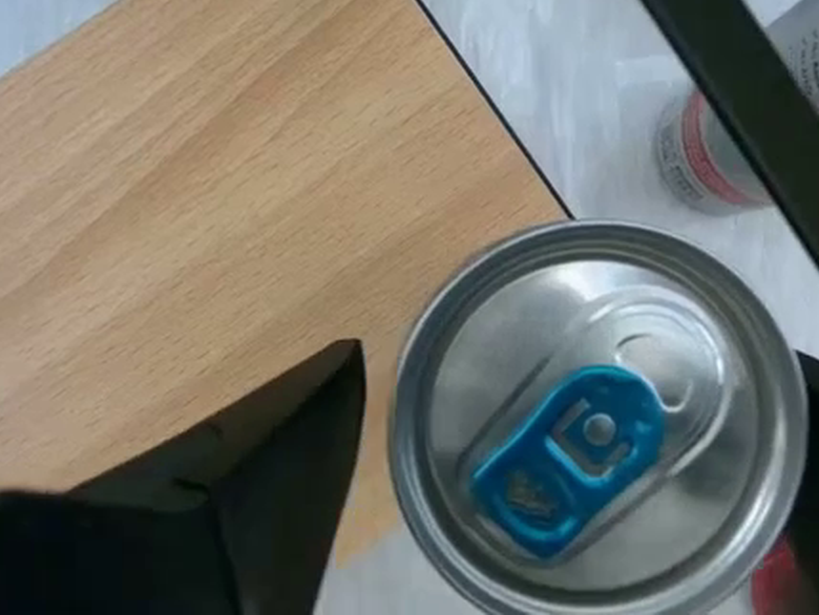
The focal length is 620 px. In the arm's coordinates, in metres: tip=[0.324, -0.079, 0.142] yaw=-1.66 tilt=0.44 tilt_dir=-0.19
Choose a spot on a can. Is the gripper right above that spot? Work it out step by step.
Can: pixel (596, 445)
Spot straight below the gripper: (546, 378)
Error right in the image ≈ 0.003 m
Error up in the image ≈ -0.006 m
Image right, in the arm's axes = (cos(yaw), sin(yaw)) = (cos(-1.66), sin(-1.66)) = (-0.089, -0.996)
Image up, in the arm's axes = (-sin(yaw), cos(yaw)) = (0.996, -0.089)
Move = error right × image right + error up × image up = 0.003 × (-0.089, -0.996) + (-0.006) × (0.996, -0.089) = (-0.006, -0.002) m
New position = tip + move = (0.324, -0.079) + (-0.006, -0.002) = (0.318, -0.081) m
Distance to move = √((-0.006)² + (-0.002)²) = 0.006 m
Lined up (within 0.02 m)? 0.006 < 0.02, so yes
